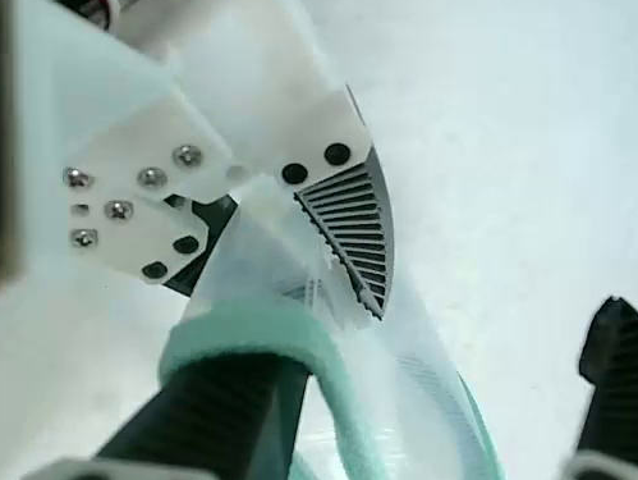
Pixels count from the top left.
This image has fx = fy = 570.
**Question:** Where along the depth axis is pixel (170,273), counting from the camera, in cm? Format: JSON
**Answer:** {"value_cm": 16.0}

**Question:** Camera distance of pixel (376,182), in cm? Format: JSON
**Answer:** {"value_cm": 14.2}

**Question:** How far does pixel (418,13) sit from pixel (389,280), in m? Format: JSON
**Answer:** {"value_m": 0.271}

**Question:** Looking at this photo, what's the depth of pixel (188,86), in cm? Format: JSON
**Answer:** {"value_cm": 12.0}

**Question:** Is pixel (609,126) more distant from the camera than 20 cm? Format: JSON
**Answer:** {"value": true}

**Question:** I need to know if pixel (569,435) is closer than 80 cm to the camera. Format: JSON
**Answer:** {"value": true}

